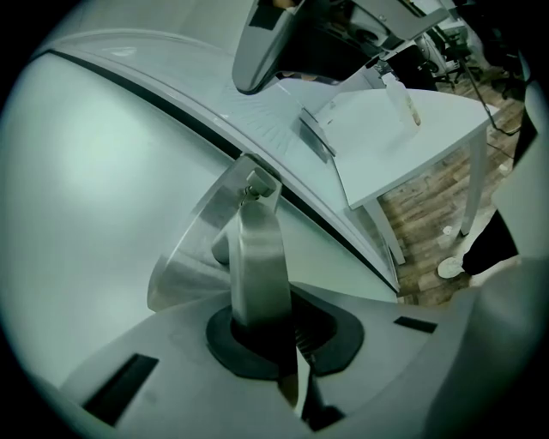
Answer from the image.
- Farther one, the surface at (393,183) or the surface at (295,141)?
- The surface at (295,141)
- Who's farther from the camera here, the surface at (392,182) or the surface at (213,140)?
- The surface at (392,182)
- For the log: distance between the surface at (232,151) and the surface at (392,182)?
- Approximately 0.398 m
